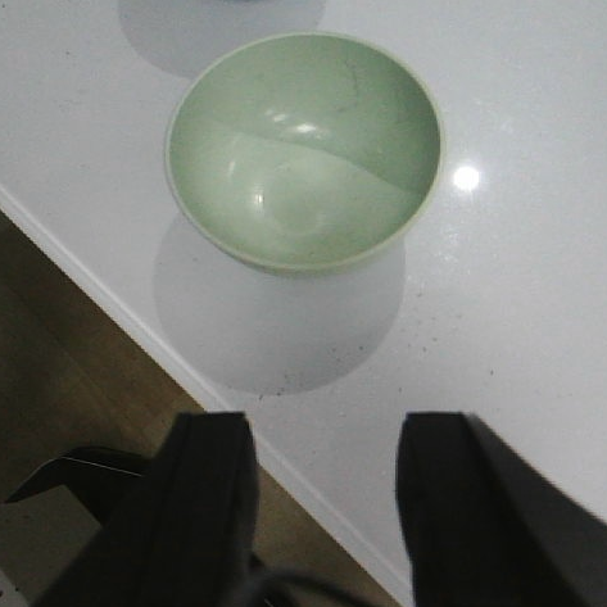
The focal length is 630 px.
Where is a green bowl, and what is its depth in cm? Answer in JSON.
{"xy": [306, 137], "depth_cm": 36.5}
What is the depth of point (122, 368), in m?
1.16
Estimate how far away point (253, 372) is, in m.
0.33
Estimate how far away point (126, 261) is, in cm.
35.6
